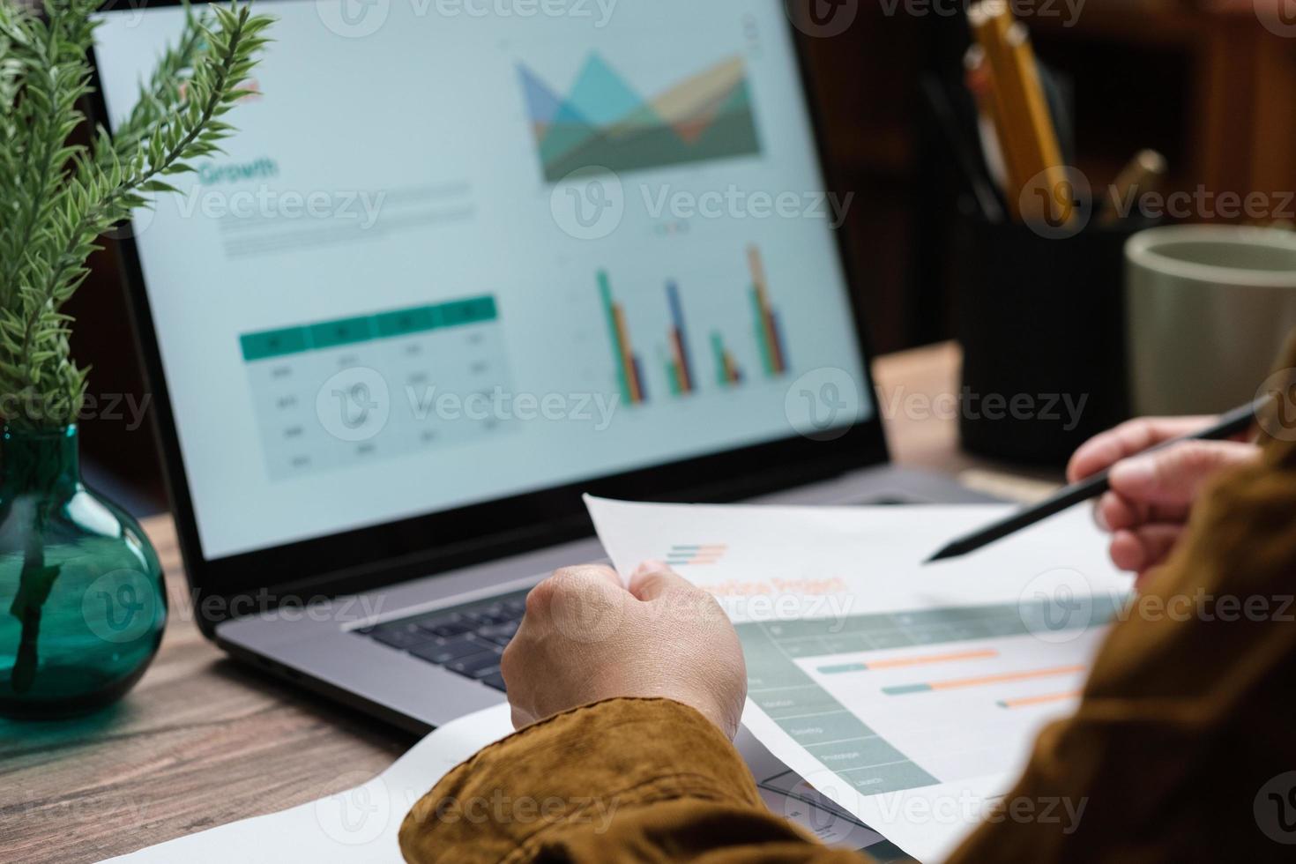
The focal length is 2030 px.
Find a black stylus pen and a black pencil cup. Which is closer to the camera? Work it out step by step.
Black stylus pen: pixel (1089, 487), depth ≈ 74.4 cm
Black pencil cup: pixel (1039, 339), depth ≈ 89.3 cm
Comparison: 74.4 < 89.3
Closer to the camera: black stylus pen
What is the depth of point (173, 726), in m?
0.639
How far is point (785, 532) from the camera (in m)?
0.715
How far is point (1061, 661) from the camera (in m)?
0.674
